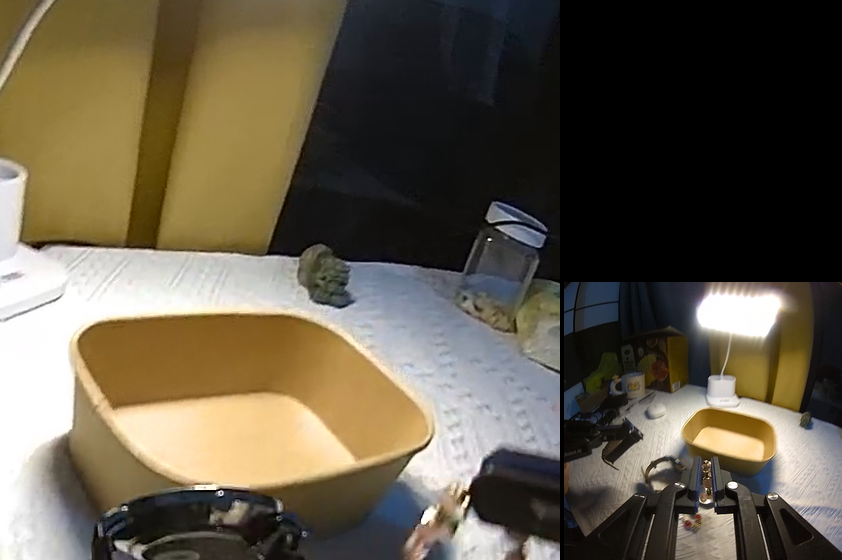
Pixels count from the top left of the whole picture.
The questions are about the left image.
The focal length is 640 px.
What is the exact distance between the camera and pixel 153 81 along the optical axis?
18.97 inches

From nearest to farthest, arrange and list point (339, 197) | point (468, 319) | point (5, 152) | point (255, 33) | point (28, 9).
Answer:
point (28, 9) → point (5, 152) → point (255, 33) → point (468, 319) → point (339, 197)

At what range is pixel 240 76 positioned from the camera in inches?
18.91

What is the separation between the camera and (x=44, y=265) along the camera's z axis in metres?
0.413

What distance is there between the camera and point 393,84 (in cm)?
68.3

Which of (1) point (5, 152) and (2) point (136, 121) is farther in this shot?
(2) point (136, 121)

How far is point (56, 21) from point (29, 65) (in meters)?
0.038

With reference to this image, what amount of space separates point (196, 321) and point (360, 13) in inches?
17.78

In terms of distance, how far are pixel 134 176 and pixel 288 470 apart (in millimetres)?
291

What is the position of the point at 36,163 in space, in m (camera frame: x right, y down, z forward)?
(-0.173, -0.091, 0.441)

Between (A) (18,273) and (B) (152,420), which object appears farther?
(A) (18,273)

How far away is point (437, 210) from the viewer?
0.762 meters

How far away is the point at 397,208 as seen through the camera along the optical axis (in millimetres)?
739

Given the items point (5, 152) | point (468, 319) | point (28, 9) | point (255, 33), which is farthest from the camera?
point (468, 319)

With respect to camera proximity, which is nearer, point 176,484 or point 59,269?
point 176,484

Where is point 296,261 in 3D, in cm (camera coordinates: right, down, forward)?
(1.5, -1.7, 59.6)

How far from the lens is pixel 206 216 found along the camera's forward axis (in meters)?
0.543

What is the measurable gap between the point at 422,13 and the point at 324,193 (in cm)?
24.4

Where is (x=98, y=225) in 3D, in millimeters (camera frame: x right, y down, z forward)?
(-145, -46, 502)

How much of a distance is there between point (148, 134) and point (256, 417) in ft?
0.883

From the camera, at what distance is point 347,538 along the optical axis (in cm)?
28.5

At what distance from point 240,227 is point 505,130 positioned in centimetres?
43.8

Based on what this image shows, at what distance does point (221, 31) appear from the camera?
463 mm
